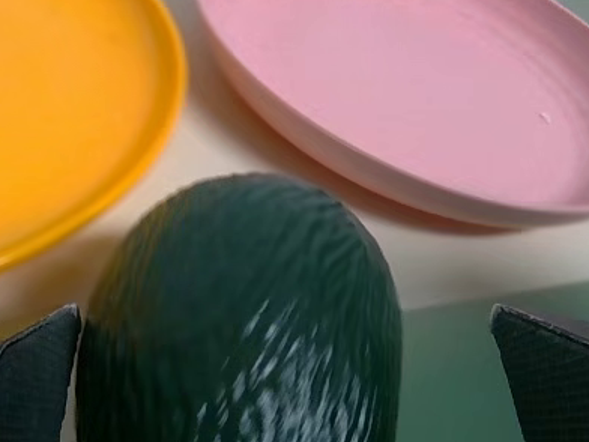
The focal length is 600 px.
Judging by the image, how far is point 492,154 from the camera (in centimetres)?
23.7

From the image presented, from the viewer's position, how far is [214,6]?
238 millimetres

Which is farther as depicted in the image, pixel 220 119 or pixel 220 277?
pixel 220 119

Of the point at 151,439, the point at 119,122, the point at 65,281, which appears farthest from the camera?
the point at 119,122

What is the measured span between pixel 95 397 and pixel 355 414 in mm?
35

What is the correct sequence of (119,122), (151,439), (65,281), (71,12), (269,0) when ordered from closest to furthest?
(151,439) < (65,281) < (119,122) < (71,12) < (269,0)

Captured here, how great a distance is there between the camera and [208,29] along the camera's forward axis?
21.0 cm

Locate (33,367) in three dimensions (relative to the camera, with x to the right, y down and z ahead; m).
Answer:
(-0.036, 0.020, 0.078)

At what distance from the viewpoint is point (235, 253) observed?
8.5 cm

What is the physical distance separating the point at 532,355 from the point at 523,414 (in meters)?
0.010

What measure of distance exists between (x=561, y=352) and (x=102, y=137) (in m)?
0.135

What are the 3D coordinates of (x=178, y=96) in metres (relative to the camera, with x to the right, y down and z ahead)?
(-0.036, -0.038, 0.186)

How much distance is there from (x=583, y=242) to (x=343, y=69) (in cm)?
11.1

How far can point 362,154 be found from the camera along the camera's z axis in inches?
6.91

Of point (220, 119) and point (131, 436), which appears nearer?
point (131, 436)

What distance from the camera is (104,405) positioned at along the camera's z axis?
7.6 cm

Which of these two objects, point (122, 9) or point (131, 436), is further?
point (122, 9)

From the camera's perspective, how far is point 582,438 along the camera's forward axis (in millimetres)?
78

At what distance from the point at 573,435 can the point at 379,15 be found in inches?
9.41

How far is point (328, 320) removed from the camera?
0.082 m

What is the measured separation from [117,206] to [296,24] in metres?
0.130

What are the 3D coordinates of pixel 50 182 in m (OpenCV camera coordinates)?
(-0.065, -0.010, 0.155)

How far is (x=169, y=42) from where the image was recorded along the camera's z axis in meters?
0.202
